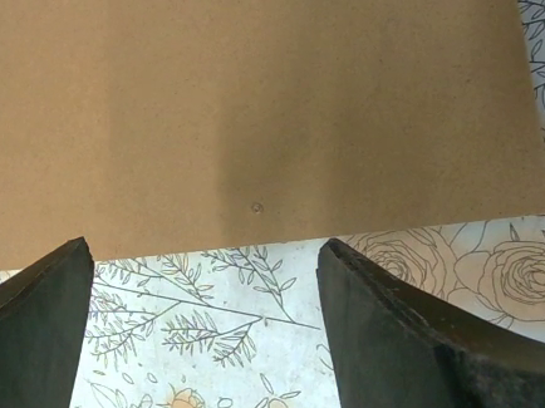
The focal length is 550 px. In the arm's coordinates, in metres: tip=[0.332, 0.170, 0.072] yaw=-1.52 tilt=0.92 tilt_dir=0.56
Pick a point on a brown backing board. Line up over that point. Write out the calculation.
Brown backing board: pixel (221, 55)
Spot straight below the gripper: (298, 217)
Offset right in the image ≈ -0.032 m
Offset up in the image ≈ 0.061 m
Image right, in the arm's axes = (cos(yaw), sin(yaw)) = (cos(-1.52), sin(-1.52)) = (0.051, -0.999)
Image up, in the arm's axes = (-sin(yaw), cos(yaw)) = (0.999, 0.051)
Move = offset right * image right + offset up * image up = -0.032 * (0.051, -0.999) + 0.061 * (0.999, 0.051) = (0.059, 0.035) m
New position = tip + move = (0.332, 0.170) + (0.059, 0.035) = (0.391, 0.205) m
Length of the move = sqrt(0.059^2 + 0.035^2) = 0.069 m
Already lined up (within 0.02 m)? 0.069 >= 0.02, so no
